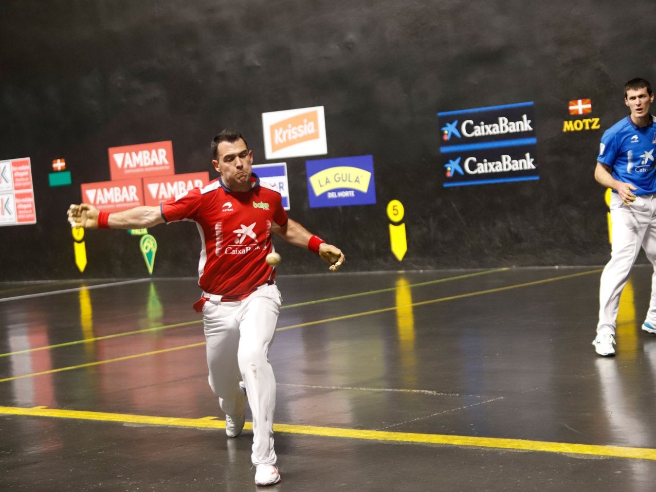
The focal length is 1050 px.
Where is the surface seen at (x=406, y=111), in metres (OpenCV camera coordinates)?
(1.22, -2.10, 16.33)

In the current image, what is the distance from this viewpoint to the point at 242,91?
1785 centimetres

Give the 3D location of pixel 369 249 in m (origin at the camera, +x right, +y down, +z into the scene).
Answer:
(0.68, 0.05, 17.07)

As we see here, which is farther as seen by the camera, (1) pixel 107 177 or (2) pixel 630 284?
(1) pixel 107 177

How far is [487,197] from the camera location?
15.9 m

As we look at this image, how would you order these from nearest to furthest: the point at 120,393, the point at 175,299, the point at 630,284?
the point at 120,393
the point at 630,284
the point at 175,299

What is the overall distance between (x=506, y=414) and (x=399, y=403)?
0.82m

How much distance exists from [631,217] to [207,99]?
11284 millimetres

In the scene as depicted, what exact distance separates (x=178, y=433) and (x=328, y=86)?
36.8 ft

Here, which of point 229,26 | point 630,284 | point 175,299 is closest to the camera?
point 630,284

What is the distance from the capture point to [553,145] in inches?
599

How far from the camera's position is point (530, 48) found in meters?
15.1

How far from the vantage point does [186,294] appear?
15826 millimetres

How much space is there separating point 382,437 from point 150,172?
13993 millimetres

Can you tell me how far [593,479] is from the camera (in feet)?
15.6

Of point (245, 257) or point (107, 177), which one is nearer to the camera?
point (245, 257)

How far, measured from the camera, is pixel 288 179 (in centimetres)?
1779

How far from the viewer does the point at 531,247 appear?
51.1 feet

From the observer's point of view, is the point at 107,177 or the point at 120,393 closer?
the point at 120,393

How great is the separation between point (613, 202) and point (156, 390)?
152 inches

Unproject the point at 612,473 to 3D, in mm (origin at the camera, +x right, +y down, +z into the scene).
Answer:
(1310, 1048, 4827)

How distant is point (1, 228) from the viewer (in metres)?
21.6

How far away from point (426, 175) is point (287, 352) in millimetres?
7587
